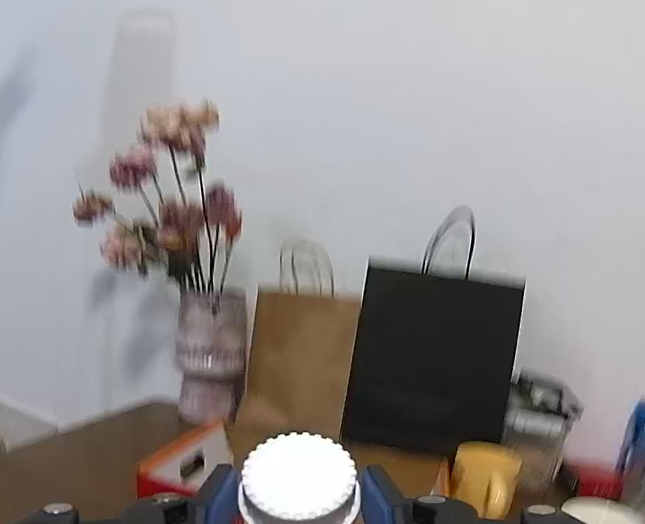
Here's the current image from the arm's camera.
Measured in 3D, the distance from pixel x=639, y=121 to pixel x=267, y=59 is 73.0 centimetres.
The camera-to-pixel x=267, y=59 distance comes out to 99.2 centimetres.
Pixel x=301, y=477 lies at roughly 13.3 centimetres from the camera.
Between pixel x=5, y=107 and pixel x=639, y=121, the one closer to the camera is pixel x=639, y=121.
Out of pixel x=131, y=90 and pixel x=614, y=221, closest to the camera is pixel x=614, y=221.
